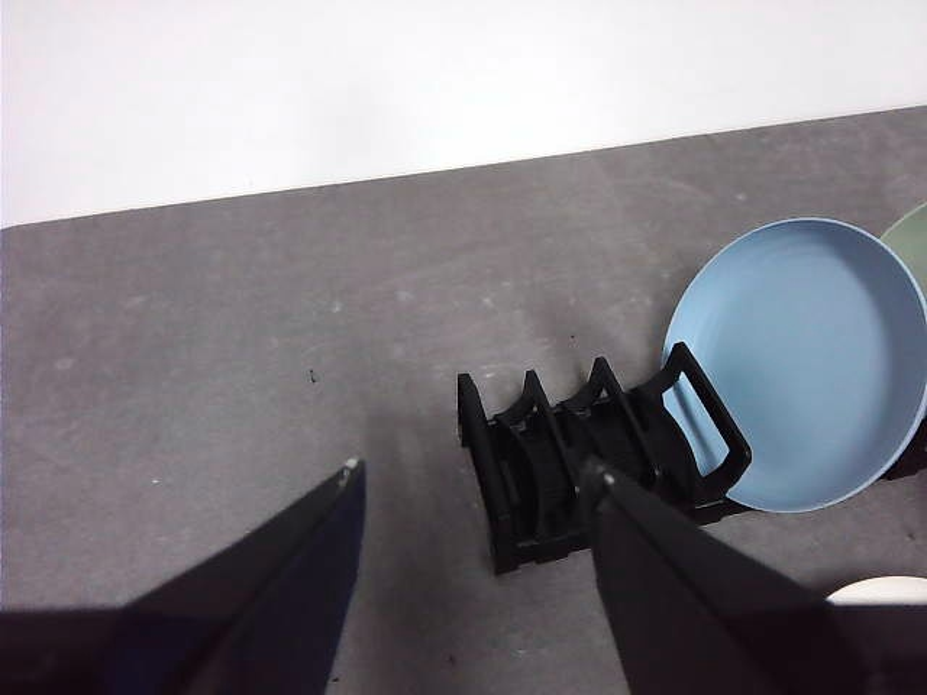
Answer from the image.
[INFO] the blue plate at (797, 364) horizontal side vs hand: right
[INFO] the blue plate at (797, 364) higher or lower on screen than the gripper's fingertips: higher
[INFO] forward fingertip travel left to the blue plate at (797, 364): 12.6 inches
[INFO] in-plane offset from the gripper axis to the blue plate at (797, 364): right by 9.0 inches and down by 4.1 inches
